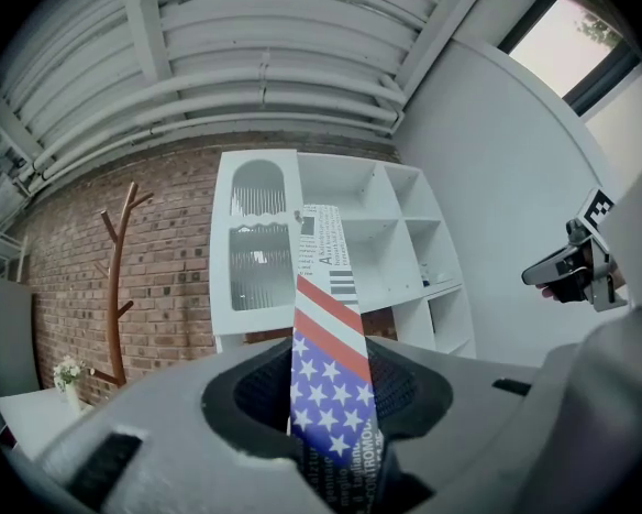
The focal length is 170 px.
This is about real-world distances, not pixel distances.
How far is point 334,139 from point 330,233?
1.37 meters

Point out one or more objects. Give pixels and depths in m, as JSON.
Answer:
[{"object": "book", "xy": [327, 338], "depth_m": 0.089}]

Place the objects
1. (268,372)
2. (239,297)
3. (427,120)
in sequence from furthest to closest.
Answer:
1. (427,120)
2. (239,297)
3. (268,372)

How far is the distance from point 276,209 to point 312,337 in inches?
19.02

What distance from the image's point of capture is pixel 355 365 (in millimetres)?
78

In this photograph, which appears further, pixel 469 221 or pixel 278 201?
pixel 469 221

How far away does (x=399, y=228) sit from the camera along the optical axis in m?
0.63

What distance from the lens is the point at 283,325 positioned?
0.42 metres

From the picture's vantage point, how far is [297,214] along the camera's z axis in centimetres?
51.1

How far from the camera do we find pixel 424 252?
0.82 metres

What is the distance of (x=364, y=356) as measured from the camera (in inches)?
3.24

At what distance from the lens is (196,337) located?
600mm

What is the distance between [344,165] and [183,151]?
112.3cm

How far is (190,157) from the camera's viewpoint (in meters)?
0.84

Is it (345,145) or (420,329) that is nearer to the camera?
(420,329)

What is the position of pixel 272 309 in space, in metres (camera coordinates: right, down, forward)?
(-0.131, 0.141, 0.424)

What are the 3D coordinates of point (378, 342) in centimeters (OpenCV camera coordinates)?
(3.5, 5.3, 9.2)

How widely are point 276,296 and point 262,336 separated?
36.3 centimetres
